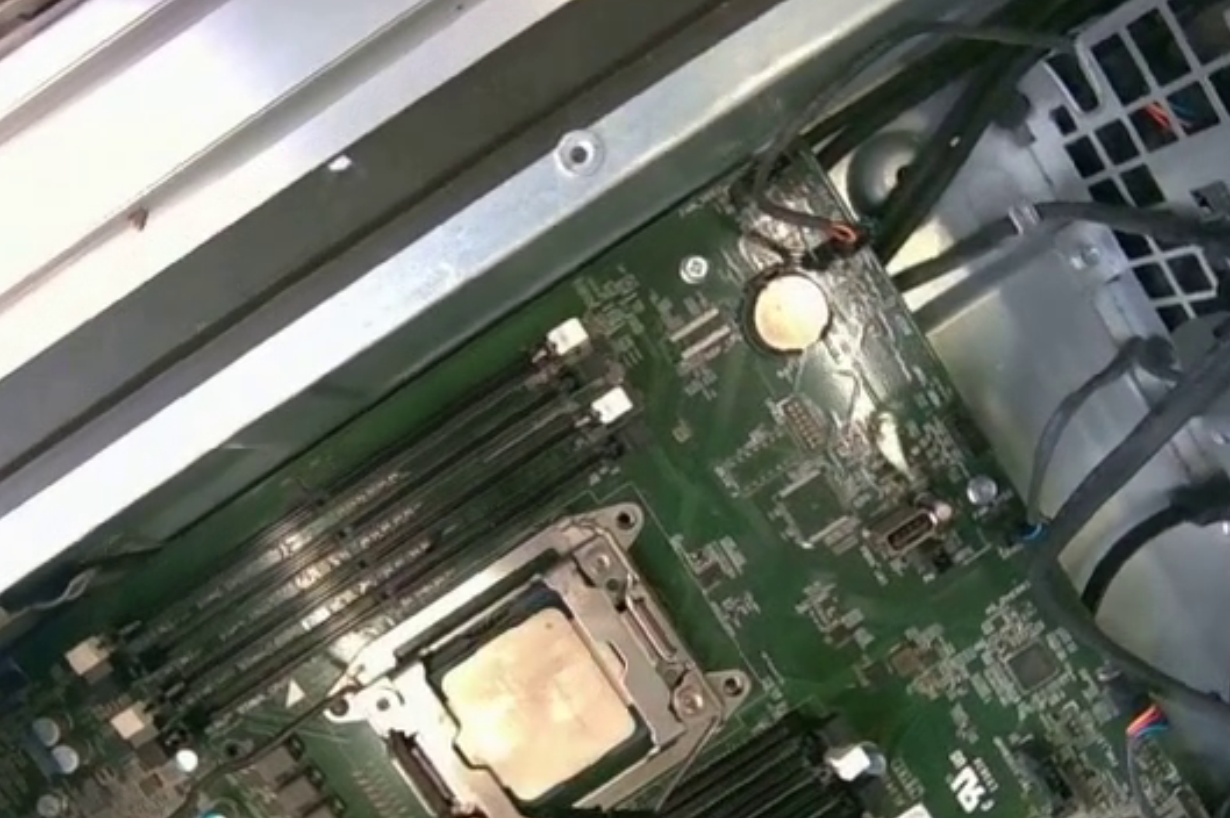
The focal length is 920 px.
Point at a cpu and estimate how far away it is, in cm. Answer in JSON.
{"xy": [542, 707], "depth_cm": 25.0}
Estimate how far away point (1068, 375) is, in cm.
27.1
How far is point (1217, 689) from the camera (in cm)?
28.1
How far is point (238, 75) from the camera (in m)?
0.26
